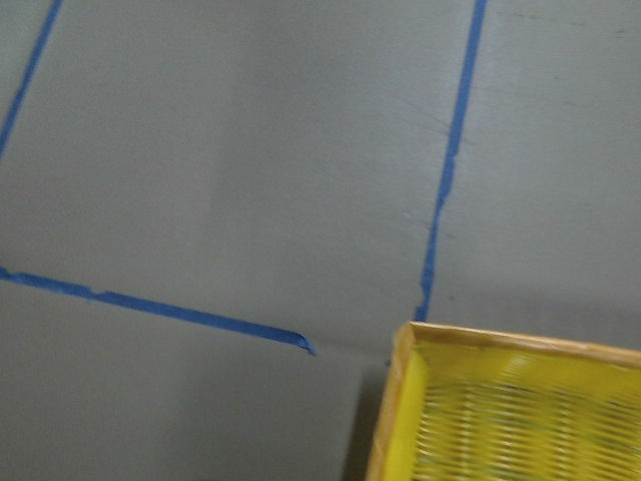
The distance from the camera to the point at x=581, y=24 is 42.3 cm.
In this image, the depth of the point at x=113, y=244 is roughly 39.9 cm.
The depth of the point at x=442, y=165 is 39.9 cm.
